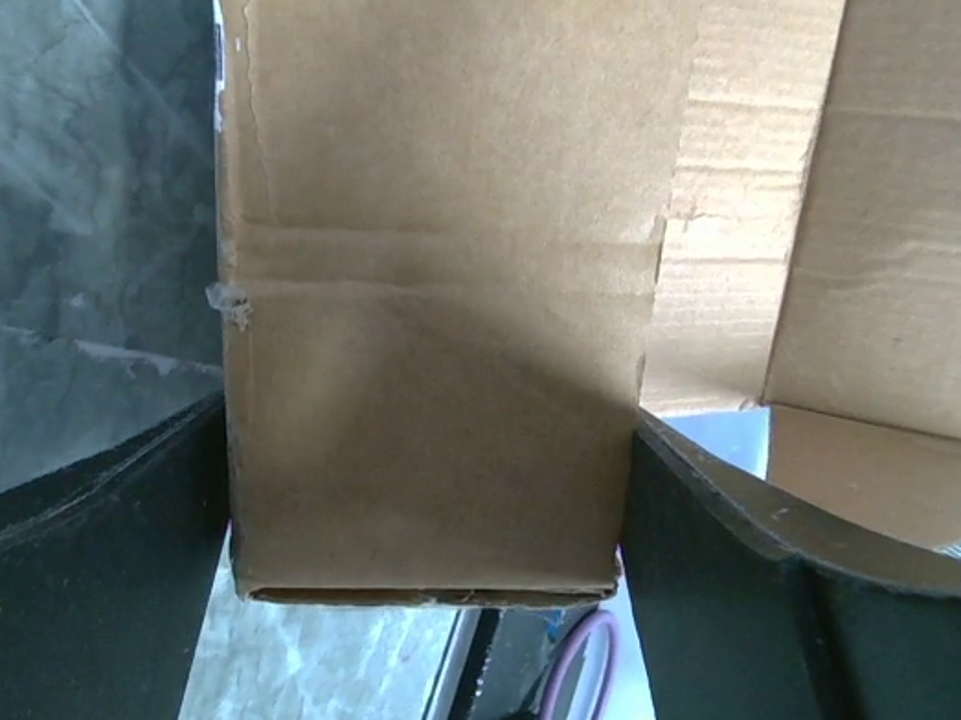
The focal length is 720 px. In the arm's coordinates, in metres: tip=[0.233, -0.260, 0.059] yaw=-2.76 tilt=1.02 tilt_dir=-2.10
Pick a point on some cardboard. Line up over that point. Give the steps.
Cardboard: pixel (522, 111)
Where the gripper would land: (424, 413)
Offset right in the image ≈ -0.006 m (as if seen from straight overhead; perspective puts the point's pixel right of the landing spot)
Offset up in the image ≈ 0.062 m
Image right, in the arm's axes = (cos(yaw), sin(yaw)) = (cos(-2.76), sin(-2.76)) = (-0.928, -0.372)
Image up, in the arm's axes = (-sin(yaw), cos(yaw)) = (0.372, -0.928)
Move = offset right · image right + offset up · image up = -0.006 · (-0.928, -0.372) + 0.062 · (0.372, -0.928) = (0.029, -0.055) m
Target = tip + move = (0.233, -0.260) + (0.029, -0.055) = (0.262, -0.315) m
Distance to move = √(0.029² + (-0.055)²) = 0.062 m
Already lined up (within 0.02 m)? 0.062 ≥ 0.02, so no
